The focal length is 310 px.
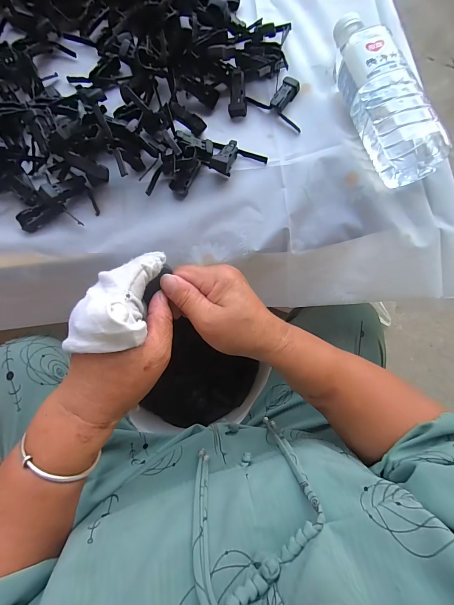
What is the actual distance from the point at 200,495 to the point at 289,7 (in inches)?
22.94

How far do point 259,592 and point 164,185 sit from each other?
0.359 meters

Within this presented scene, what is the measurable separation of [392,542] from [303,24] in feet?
1.825

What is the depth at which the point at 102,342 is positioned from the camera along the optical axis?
207mm

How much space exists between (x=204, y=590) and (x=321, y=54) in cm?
54.3

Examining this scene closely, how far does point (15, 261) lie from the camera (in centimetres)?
34.6

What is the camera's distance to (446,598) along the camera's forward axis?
0.151 m

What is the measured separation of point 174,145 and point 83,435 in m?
0.287

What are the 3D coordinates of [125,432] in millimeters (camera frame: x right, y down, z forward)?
(-128, 165, 402)

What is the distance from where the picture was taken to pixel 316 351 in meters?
0.274

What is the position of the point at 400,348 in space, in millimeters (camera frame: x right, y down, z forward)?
(472, 124, 835)

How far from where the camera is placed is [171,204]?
35.4 cm

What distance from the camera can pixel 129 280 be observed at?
0.228 m

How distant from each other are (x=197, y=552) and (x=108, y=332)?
0.145 metres

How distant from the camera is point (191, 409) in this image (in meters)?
0.601

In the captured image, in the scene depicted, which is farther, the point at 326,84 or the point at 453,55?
the point at 453,55

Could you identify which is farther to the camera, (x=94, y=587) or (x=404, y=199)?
(x=404, y=199)

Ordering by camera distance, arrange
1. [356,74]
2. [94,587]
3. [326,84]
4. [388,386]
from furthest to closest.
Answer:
[326,84] > [356,74] > [388,386] > [94,587]

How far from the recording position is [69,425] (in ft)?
0.729

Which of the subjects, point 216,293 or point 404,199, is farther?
point 404,199

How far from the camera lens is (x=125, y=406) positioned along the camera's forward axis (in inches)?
9.17

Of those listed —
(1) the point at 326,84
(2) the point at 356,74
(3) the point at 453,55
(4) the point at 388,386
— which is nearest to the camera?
(4) the point at 388,386

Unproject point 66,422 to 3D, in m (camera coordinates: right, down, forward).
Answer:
(-0.112, 0.084, 0.223)
